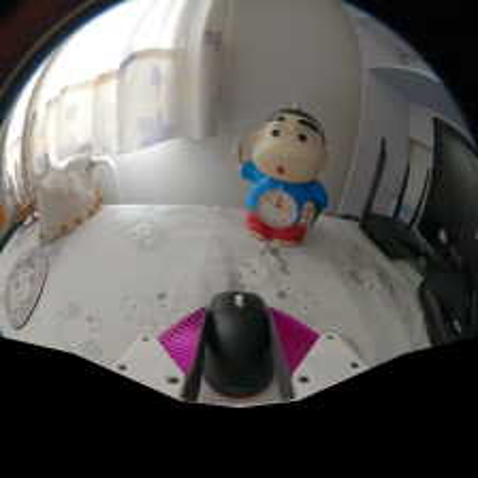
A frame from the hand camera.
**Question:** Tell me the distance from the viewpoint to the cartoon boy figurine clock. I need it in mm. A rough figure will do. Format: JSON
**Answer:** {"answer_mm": 215}

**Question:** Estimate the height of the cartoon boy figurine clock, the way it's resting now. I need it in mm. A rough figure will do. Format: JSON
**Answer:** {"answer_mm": 207}

